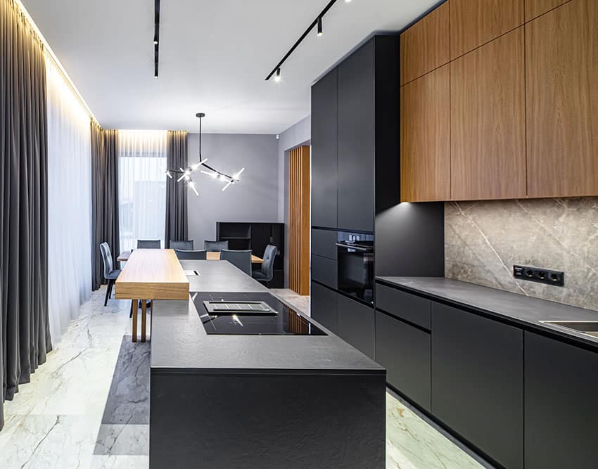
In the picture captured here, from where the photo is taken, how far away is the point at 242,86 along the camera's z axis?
5328mm

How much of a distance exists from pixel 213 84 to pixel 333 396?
4648mm

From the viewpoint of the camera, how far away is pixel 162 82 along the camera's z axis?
5.16 m

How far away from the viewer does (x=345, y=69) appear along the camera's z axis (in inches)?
165

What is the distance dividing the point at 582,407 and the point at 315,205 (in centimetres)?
344

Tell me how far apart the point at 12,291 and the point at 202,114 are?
4.21 m

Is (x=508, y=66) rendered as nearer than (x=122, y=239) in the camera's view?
Yes

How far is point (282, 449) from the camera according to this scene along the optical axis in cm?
120

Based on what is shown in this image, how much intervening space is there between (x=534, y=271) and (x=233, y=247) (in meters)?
6.09

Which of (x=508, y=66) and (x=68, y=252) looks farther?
(x=68, y=252)

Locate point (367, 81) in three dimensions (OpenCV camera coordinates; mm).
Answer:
(539, -1205, 3748)

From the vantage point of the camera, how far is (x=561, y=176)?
2211 millimetres

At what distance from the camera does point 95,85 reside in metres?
5.32

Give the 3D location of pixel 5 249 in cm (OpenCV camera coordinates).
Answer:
(-192, 10, 312)

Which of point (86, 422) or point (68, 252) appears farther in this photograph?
point (68, 252)

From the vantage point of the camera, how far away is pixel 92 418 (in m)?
2.89

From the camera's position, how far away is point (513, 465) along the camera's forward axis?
83.3 inches

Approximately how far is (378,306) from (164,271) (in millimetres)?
1657

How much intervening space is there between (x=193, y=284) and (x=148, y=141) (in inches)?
247

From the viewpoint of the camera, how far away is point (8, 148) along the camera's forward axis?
3133mm

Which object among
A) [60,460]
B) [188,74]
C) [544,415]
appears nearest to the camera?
[544,415]

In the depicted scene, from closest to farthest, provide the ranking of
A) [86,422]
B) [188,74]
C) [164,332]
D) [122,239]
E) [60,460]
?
1. [164,332]
2. [60,460]
3. [86,422]
4. [188,74]
5. [122,239]

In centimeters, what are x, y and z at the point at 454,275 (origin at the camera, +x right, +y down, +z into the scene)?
(115, 31, 352)
